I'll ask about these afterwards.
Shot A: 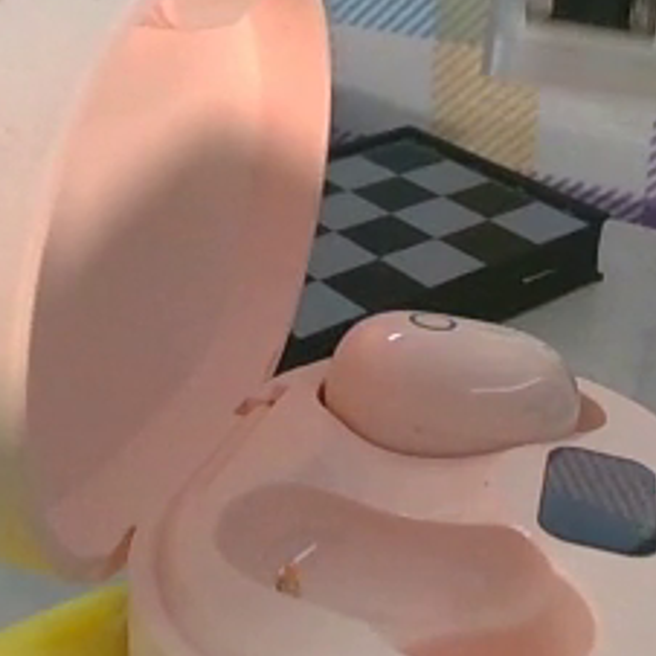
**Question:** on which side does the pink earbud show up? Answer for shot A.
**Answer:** right

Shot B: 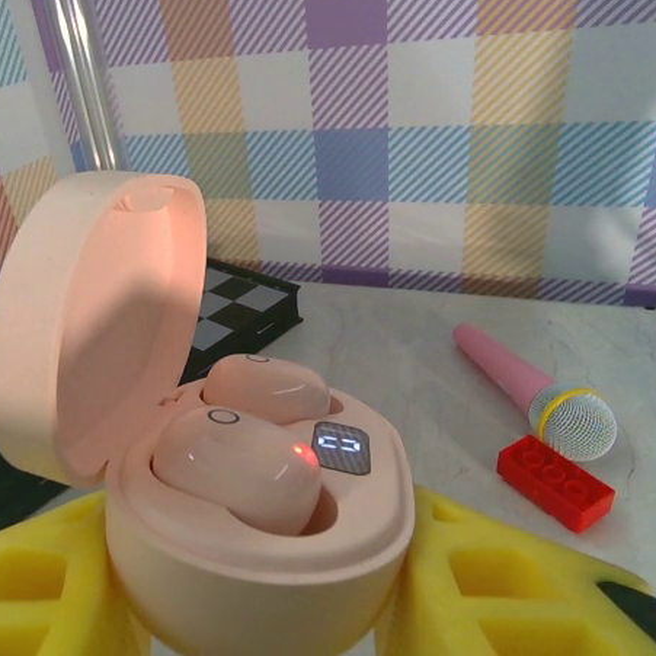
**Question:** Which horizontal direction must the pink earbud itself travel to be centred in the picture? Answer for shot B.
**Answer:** right

